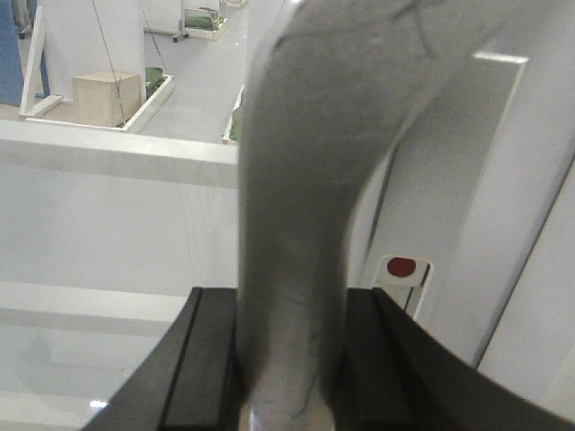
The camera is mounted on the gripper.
| point <443, 49> depth estimate (cm) | 5 |
| point <439, 349> depth (from camera) (cm) | 8 |
| point <88, 144>–point <384, 317> distance (cm) | 15 |
| point <88, 144> z-depth (cm) | 19 |
| which nearer point <389, 266> vs point <384, 317> | point <384, 317> |
| measured depth of point <91, 176> (cm) | 20 |
